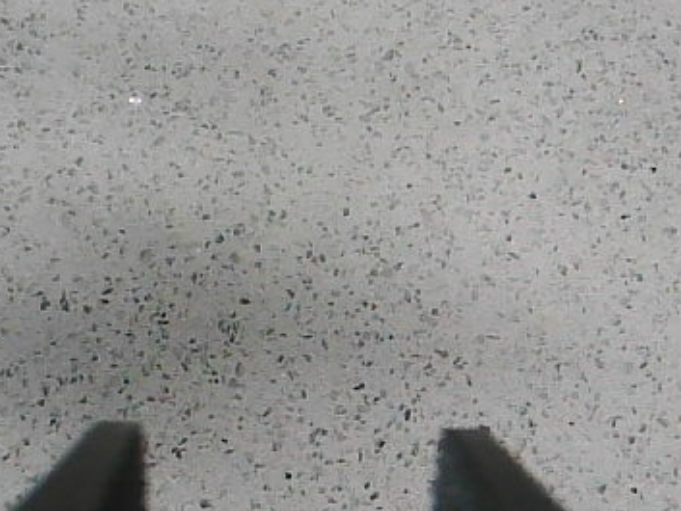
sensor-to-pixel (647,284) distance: 12 inches
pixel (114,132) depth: 11 inches
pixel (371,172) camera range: 12 inches
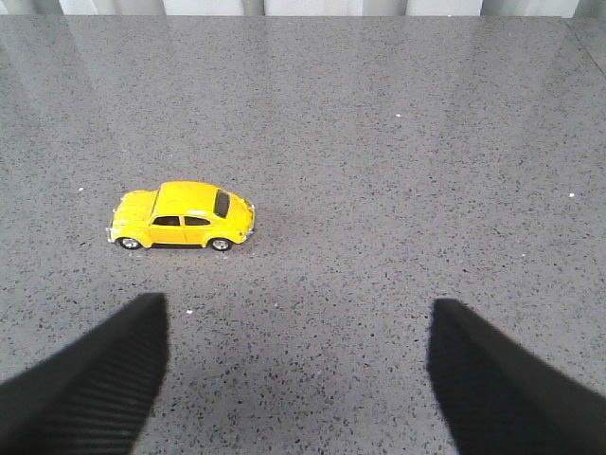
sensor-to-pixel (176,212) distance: 13 inches
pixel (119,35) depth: 23 inches
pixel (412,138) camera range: 18 inches
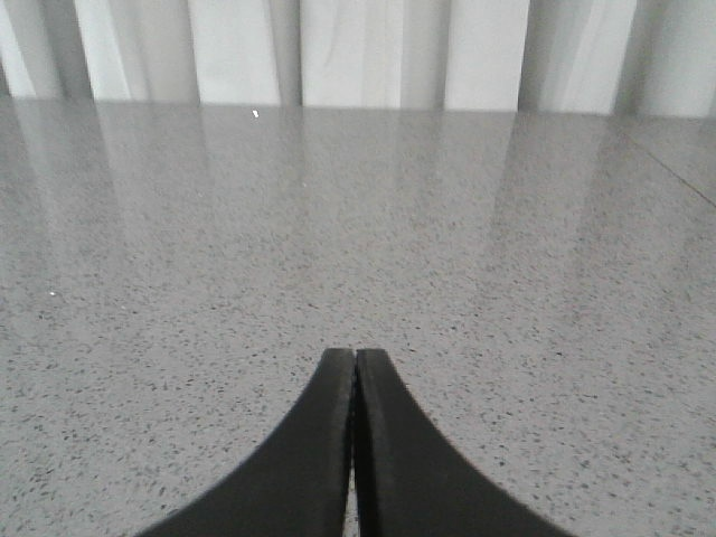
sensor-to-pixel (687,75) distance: 28 inches
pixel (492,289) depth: 15 inches
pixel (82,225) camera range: 17 inches
